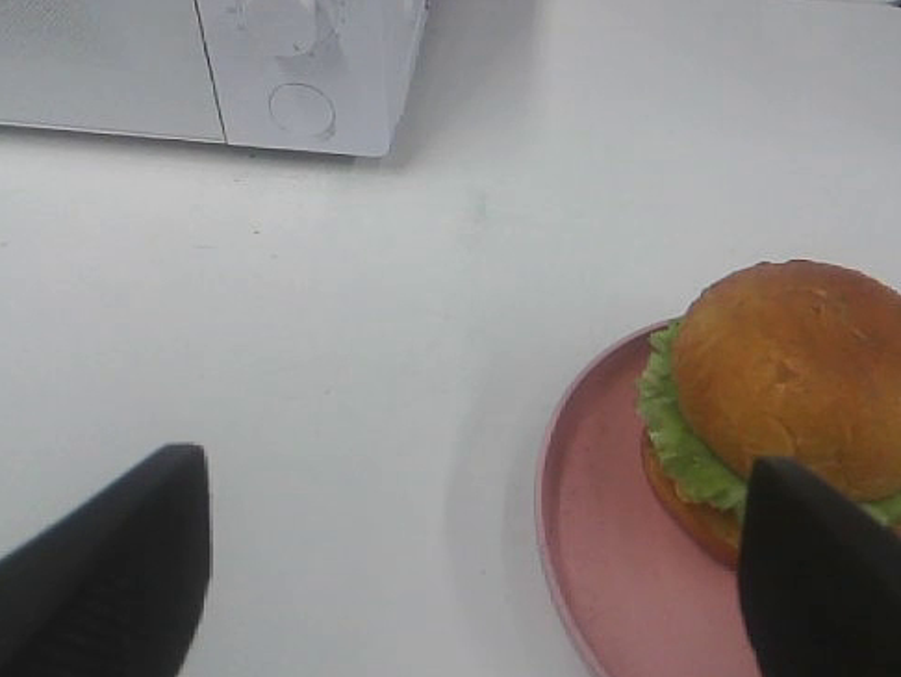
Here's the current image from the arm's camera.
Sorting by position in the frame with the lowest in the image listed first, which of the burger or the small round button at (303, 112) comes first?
the burger
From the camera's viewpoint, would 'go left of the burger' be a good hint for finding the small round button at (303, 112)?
yes
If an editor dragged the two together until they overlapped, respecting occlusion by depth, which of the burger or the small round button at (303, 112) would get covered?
the small round button
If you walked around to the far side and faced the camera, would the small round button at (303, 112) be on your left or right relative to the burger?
right
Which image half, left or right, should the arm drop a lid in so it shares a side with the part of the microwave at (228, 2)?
left
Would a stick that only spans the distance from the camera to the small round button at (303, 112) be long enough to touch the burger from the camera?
yes
